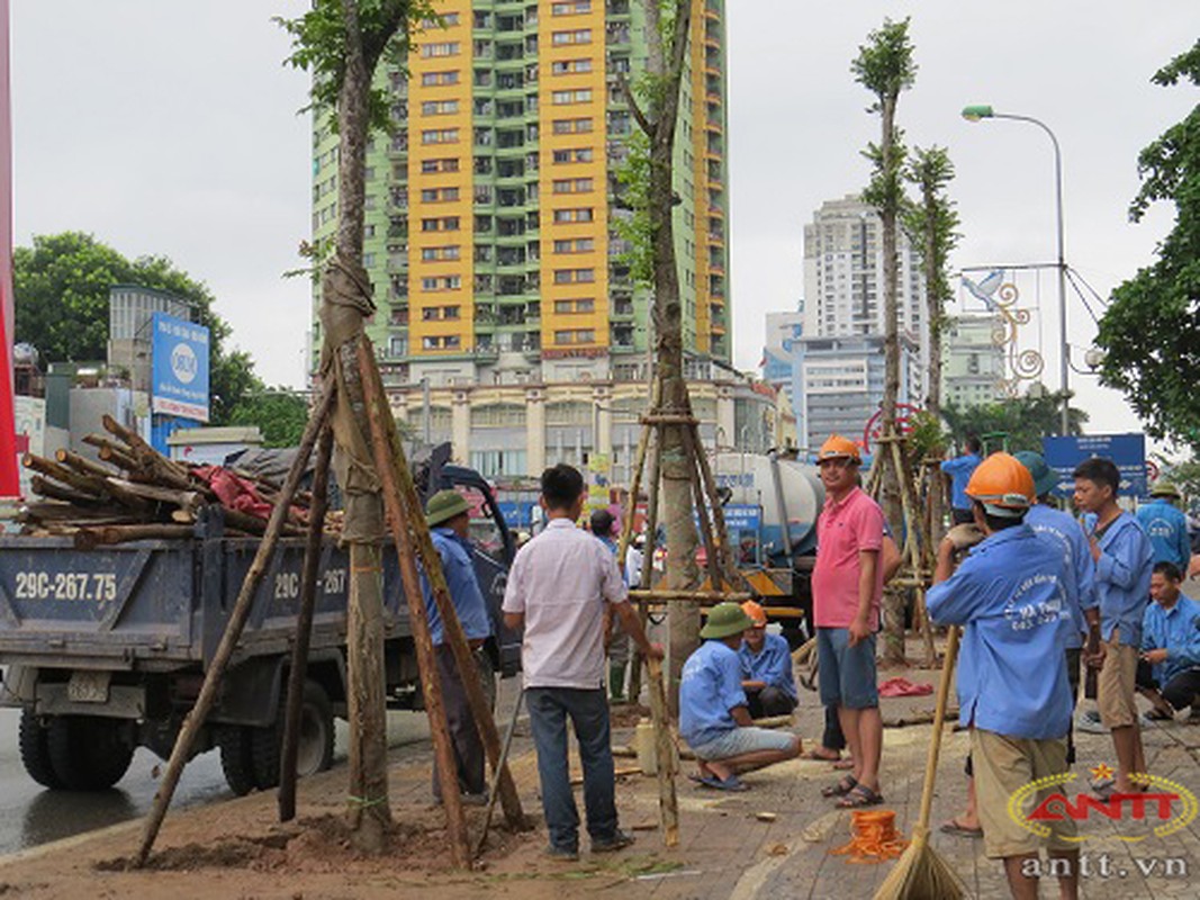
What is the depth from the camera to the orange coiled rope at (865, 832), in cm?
682.0
